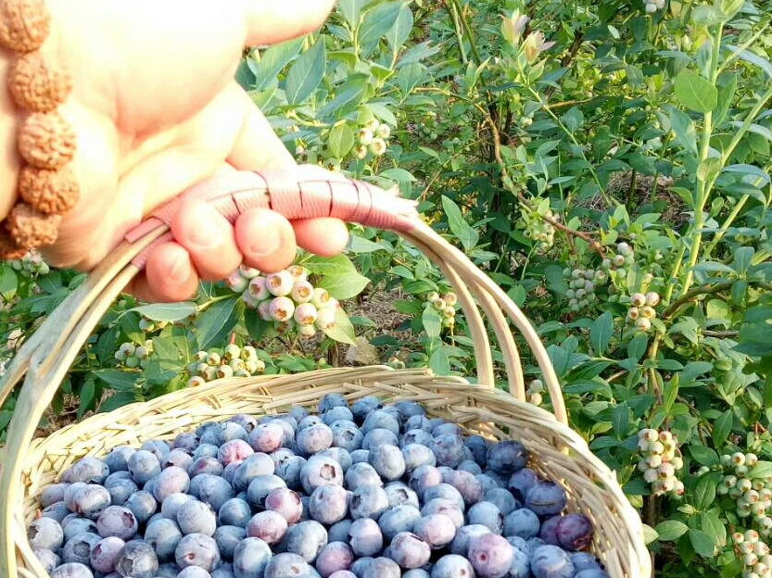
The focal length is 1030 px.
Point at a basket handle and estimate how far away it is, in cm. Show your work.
Location: (229, 203)
Opposite edges: (8, 362), (461, 255)
Apparent size = √((461 - 8)² + (362 - 255)²) = 465 px
True size ≈ 15.6 cm
Distance = focal length × true size / apparent size = 1030 × 15.6 / 465 = 34.6 cm
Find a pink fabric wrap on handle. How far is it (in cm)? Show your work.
Location: (287, 201)
Opposite edges: (127, 233), (415, 204)
Apparent size = √((415 - 127)² + (233 - 204)²) = 289 px
True size ≈ 9.8 cm
Distance = focal length × true size / apparent size = 1030 × 9.8 / 289 = 34.9 cm
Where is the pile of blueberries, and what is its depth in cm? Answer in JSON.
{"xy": [329, 570], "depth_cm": 36.5}
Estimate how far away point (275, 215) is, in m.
0.34
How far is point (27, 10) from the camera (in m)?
0.27
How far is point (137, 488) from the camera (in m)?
0.40
